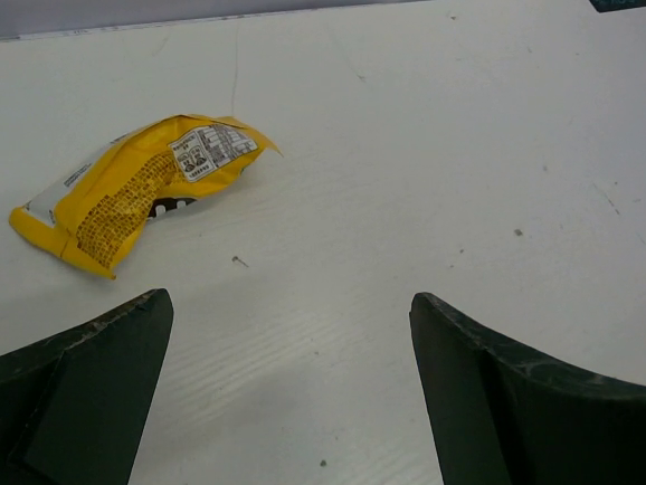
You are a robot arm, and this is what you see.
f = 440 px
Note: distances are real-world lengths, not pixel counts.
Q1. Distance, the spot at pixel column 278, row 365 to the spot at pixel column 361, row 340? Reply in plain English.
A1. About 5.1 centimeters apart.

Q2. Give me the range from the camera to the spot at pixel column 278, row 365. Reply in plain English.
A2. Its depth is about 23.0 centimeters.

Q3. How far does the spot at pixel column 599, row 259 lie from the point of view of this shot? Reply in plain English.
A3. That's 34.4 centimeters.

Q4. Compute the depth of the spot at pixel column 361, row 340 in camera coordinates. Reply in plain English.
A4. About 25.2 centimeters from the camera.

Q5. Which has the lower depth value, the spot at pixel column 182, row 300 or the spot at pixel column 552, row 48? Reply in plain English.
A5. The spot at pixel column 182, row 300, it seems.

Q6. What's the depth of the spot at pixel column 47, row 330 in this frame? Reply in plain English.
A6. It's about 19.9 centimeters away.

